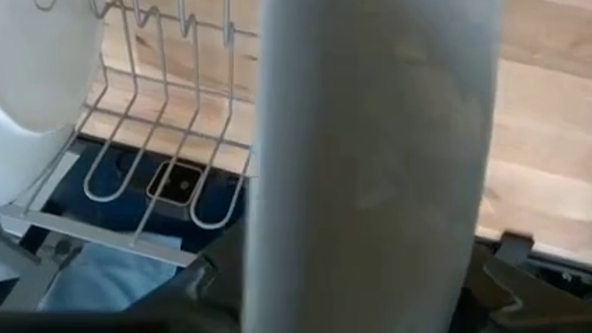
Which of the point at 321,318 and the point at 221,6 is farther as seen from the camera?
the point at 221,6

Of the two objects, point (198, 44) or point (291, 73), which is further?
point (198, 44)

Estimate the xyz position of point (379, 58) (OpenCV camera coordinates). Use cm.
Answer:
(1.1, -1.4, 5.8)

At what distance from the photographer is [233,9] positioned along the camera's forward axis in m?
0.32

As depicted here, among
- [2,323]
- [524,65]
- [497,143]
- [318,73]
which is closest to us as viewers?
[2,323]

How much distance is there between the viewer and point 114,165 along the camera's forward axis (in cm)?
45.9

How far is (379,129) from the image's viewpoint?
0.193 feet

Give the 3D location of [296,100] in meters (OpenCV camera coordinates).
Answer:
(0.000, -0.009, 0.058)

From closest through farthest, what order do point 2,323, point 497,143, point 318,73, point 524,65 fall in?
point 2,323 → point 318,73 → point 524,65 → point 497,143

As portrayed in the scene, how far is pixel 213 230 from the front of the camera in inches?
17.13

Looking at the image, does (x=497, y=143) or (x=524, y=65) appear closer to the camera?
(x=524, y=65)

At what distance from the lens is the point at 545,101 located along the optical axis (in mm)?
315

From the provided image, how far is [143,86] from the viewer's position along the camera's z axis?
405 millimetres

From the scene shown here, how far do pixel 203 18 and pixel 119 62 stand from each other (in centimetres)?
10.2

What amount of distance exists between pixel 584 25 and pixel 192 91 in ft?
0.97

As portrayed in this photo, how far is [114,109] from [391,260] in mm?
425

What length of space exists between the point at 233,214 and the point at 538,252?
0.969 feet

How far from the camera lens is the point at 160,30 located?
1.150 feet

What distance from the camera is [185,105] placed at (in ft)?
1.34

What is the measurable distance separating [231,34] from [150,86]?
10.7cm

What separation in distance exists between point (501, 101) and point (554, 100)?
1.34 inches

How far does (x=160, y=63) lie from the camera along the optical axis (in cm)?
38.0

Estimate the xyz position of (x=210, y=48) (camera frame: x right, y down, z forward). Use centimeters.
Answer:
(-6.8, -9.4, 35.5)
